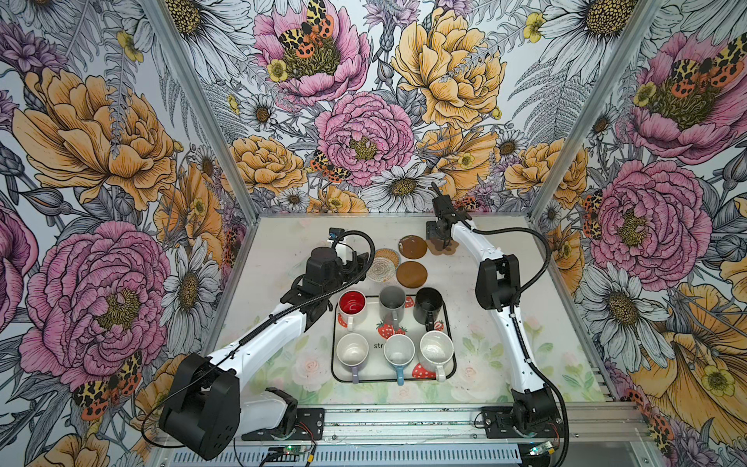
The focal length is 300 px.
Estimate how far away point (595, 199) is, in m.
0.94
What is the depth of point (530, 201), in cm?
125.0
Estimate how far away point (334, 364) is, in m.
0.83
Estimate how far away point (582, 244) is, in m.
1.00
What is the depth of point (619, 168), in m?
0.84
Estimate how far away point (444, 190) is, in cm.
120.3
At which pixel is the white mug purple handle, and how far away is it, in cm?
(352, 349), 86.6 cm
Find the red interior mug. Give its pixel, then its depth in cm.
(351, 302), 94.9 cm
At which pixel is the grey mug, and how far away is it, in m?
(391, 303), 0.936 m
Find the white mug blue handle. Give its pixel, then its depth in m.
(398, 351), 0.862 m
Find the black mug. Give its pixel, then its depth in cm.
(428, 304), 94.8 cm
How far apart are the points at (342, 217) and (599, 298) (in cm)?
95.8
